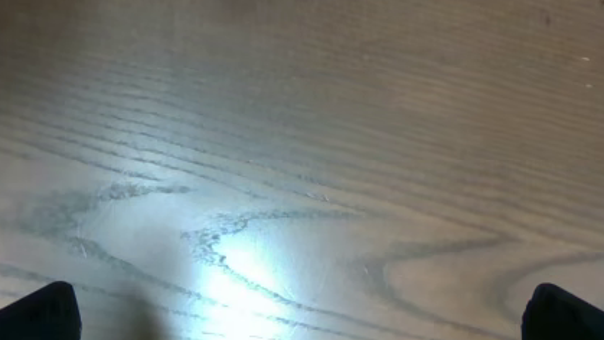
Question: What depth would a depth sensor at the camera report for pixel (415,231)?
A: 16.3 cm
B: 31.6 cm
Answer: B

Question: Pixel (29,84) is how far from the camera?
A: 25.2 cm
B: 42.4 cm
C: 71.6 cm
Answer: A

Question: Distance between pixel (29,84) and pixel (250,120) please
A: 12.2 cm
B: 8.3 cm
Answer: A

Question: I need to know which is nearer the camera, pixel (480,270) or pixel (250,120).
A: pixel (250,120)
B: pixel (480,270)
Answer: A

